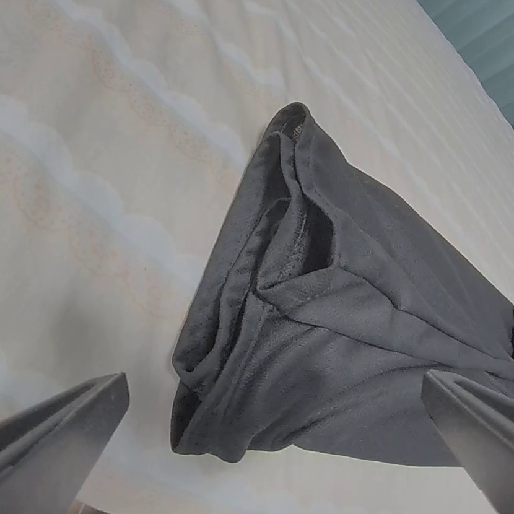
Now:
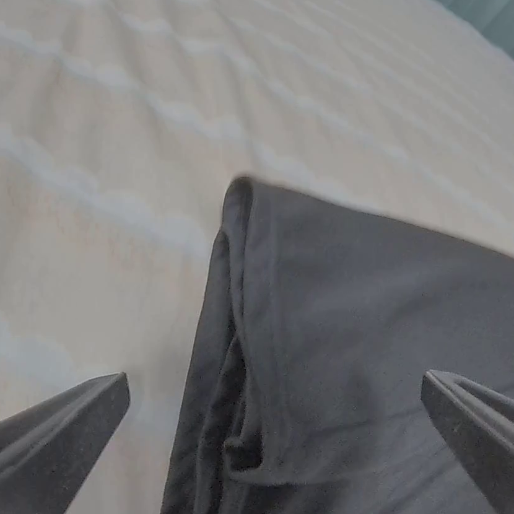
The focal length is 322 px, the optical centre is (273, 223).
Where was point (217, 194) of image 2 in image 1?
[258, 124]
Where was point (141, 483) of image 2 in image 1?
[158, 325]
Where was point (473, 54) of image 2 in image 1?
[469, 96]
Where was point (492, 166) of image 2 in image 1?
[462, 187]
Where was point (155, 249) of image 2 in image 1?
[205, 145]
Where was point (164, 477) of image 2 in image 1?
[179, 324]
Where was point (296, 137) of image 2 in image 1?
[319, 105]
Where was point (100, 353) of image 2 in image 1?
[148, 207]
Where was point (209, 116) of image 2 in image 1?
[258, 64]
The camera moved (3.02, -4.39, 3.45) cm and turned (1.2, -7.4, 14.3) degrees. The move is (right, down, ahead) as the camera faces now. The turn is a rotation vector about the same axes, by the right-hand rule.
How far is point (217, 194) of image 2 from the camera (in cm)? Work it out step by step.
In image 1: (258, 124)
Lens distortion: small
Without the rotation = (258, 124) rotated by (-1.2, 7.4, -14.3) degrees = (276, 133)
Shift in y = 133 - 194 = -61 px
Pixels from centre = 133 - 223 = -90 px
Depth = (focal length * move down - pixels from centre * move ahead) / shift = (322 * (-4.39) - (-90) * 3.45) / (-61) = (-1413.58 - (-310.5)) / (-61) = -1103.08 / (-61) = 18.1 cm
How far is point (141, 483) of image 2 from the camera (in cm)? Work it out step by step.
In image 1: (158, 325)
Lens distortion: too large to triangulate
Depth by eye: about 9.4 cm
